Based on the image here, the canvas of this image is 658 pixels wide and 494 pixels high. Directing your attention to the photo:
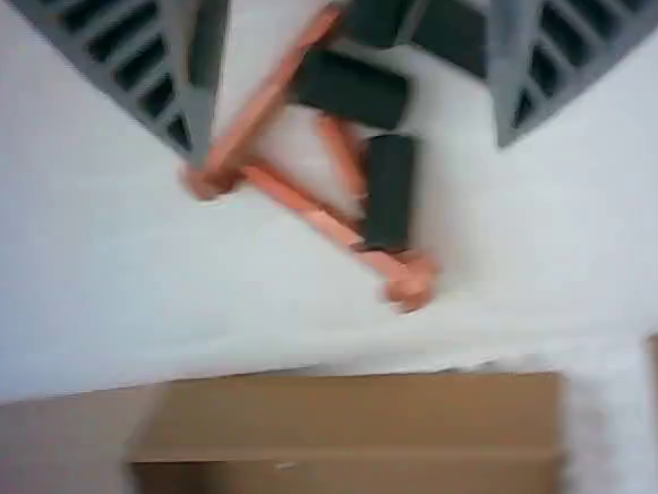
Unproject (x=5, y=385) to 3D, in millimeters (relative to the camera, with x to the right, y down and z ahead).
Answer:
(-169, 73, 264)

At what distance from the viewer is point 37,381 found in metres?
0.268

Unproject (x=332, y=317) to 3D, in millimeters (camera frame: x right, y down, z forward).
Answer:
(2, 43, 317)

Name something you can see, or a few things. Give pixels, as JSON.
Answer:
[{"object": "bolts", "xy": [295, 198]}, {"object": "sleeves", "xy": [352, 86]}, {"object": "box", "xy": [352, 449]}]

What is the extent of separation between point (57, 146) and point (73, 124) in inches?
0.66

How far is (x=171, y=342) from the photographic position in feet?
0.959

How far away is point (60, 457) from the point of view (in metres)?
0.259

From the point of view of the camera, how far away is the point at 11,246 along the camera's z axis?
0.965 ft

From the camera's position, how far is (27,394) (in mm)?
265

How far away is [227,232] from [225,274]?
26 mm

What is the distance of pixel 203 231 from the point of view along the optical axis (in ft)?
1.041

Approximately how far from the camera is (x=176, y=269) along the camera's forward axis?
0.311 m

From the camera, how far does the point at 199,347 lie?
29.5cm

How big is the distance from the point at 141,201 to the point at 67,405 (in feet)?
0.400

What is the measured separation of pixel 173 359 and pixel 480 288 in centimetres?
18.6
